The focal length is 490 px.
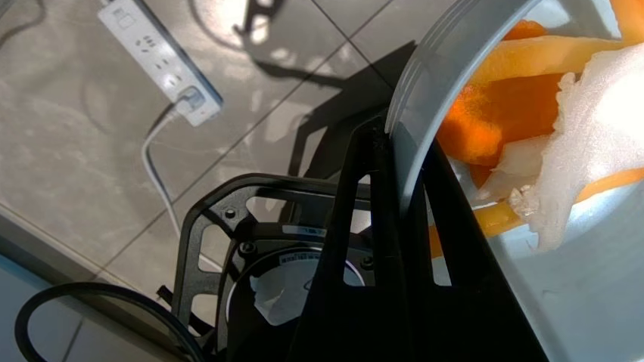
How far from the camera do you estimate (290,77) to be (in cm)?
78.9

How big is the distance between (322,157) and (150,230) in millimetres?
334

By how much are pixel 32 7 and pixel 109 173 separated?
27.3 cm

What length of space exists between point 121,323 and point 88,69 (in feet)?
1.644

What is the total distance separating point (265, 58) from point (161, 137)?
0.707ft

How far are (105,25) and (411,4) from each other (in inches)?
17.71

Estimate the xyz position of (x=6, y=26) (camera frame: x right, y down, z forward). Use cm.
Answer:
(-45.0, -22.2, 71.6)

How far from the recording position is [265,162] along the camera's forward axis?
86.1 centimetres

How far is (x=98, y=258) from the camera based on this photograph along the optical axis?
91.8 cm

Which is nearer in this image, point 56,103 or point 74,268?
point 56,103

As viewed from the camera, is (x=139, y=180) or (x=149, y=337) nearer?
(x=139, y=180)

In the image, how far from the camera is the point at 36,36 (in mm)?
726

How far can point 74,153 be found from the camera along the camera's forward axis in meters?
0.817

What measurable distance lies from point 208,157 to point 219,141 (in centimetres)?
3.6

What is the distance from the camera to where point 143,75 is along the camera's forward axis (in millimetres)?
765

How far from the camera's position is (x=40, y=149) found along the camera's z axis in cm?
80.8

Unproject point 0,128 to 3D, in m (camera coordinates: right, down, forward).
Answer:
(-0.498, -0.083, 0.786)

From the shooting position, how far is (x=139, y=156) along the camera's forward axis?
2.721ft

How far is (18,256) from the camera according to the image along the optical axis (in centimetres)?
89.8

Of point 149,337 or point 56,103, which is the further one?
point 149,337

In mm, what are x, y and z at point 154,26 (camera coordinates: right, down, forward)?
(-239, -223, 711)
